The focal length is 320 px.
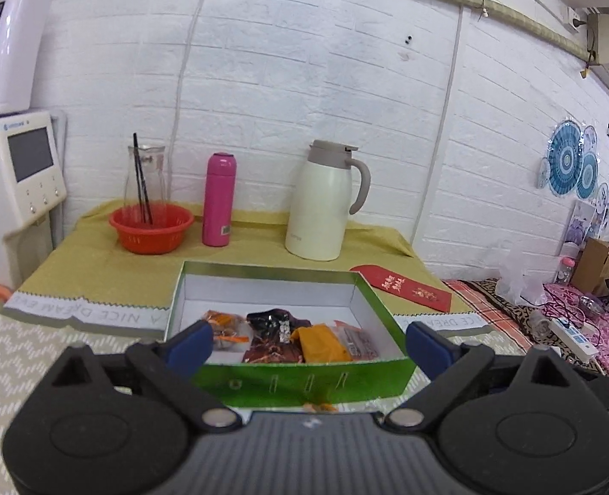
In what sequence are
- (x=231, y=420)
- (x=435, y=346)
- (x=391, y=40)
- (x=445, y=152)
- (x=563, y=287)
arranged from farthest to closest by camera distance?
(x=563, y=287), (x=445, y=152), (x=391, y=40), (x=435, y=346), (x=231, y=420)

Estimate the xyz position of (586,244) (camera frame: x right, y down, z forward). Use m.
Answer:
(1.388, -0.015, 1.117)

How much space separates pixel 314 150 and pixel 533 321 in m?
0.752

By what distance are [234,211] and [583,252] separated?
1.529 metres

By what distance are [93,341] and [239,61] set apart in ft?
2.017

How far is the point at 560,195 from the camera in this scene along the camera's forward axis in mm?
975

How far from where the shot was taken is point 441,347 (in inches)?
4.08

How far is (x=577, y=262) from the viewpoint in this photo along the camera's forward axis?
1.111 meters

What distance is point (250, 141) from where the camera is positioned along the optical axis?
69.4 cm

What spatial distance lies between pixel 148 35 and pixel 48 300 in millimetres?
580

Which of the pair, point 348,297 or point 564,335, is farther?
point 564,335

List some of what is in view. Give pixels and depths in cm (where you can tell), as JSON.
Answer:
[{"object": "white jug", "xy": [326, 202], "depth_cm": 66.5}, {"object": "orange basket", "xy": [150, 226]}, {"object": "red envelope", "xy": [403, 288], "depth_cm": 64.0}, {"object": "pink bottle", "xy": [218, 200], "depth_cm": 64.3}, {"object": "green box", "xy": [300, 380], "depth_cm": 30.0}]

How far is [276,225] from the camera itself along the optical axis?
77.3 cm

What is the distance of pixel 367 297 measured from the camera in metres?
0.473

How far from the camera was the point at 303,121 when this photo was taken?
0.700 m

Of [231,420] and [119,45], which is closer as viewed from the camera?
[231,420]

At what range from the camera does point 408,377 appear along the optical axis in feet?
1.114

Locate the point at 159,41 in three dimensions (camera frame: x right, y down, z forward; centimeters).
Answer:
(-32.9, -45.7, 54.8)
